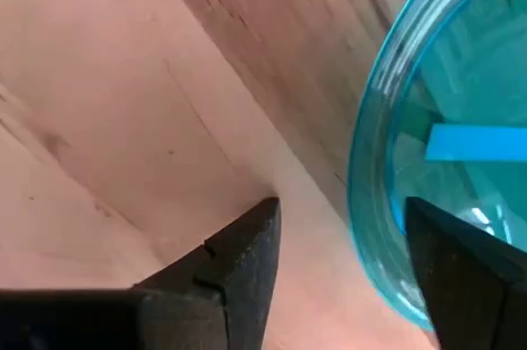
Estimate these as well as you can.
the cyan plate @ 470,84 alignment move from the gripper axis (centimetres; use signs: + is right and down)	[4, -4]
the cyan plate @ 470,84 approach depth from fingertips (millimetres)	13
